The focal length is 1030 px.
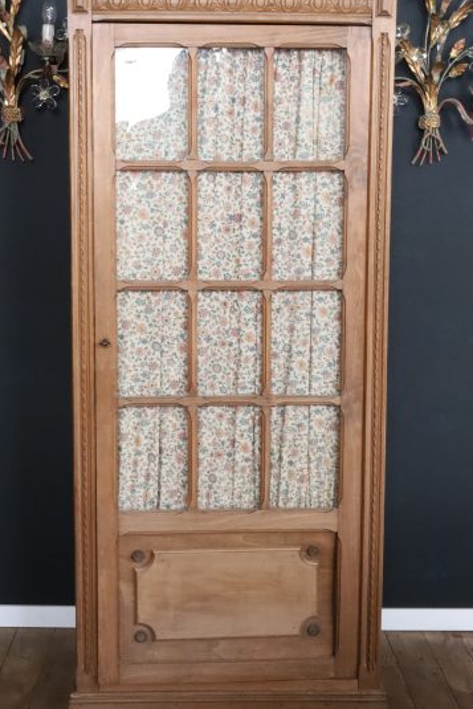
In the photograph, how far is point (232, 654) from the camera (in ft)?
8.99

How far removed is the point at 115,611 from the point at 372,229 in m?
1.18

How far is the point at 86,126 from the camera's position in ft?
8.16

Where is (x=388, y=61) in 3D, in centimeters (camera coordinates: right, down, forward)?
(37, -72, 251)

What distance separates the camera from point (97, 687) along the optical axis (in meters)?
2.71

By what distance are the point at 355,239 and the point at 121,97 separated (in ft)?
2.22

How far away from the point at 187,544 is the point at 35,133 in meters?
1.36

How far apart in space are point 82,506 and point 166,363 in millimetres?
428

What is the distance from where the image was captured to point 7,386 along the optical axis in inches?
130

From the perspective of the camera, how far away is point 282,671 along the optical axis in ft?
9.03

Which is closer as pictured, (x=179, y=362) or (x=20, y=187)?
(x=179, y=362)

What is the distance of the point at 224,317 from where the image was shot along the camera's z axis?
2610 mm

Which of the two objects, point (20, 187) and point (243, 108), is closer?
point (243, 108)

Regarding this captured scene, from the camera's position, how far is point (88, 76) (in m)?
2.46

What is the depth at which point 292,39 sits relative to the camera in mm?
2487

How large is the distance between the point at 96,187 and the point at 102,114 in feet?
0.58

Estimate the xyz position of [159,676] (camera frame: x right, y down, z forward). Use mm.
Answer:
(-202, 843, 2730)

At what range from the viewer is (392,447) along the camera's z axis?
11.0ft

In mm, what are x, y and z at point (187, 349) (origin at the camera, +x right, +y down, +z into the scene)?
(-124, -14, 2607)

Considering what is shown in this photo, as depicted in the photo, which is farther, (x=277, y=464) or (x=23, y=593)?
(x=23, y=593)

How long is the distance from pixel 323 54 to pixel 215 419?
0.95m
